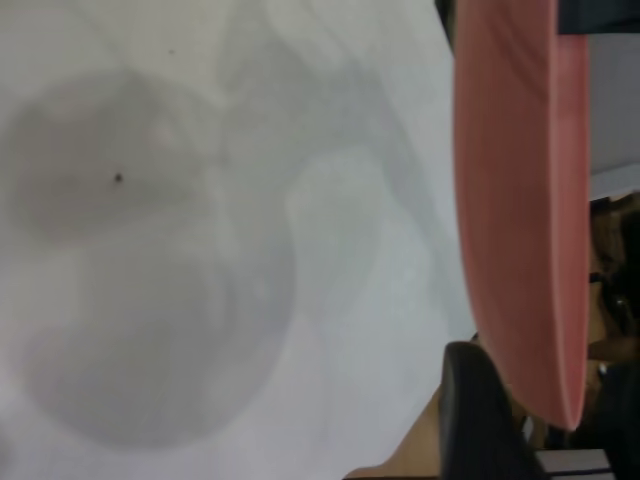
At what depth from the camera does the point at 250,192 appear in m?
0.41

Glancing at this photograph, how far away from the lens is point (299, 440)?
0.39 m

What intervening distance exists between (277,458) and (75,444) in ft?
0.43

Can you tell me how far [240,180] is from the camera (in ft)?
1.32

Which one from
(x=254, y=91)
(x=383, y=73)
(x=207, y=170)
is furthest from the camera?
(x=383, y=73)

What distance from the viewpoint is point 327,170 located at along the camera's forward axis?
48.1cm

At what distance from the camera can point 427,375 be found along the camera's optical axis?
532mm

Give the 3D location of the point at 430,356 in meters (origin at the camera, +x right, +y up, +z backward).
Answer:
(0.091, -0.096, -0.541)

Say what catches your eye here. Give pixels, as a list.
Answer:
- plate [520,200]

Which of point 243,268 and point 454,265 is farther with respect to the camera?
point 454,265

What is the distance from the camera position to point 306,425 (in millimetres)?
402

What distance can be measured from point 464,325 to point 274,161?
280 millimetres

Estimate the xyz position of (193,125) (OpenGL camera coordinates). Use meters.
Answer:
(-0.083, 0.076, -0.381)

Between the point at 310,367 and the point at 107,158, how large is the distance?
189 millimetres

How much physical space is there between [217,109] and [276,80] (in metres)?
0.07

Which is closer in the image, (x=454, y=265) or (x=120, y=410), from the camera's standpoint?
(x=120, y=410)

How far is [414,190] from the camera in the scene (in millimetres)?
585

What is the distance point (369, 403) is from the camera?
0.46m
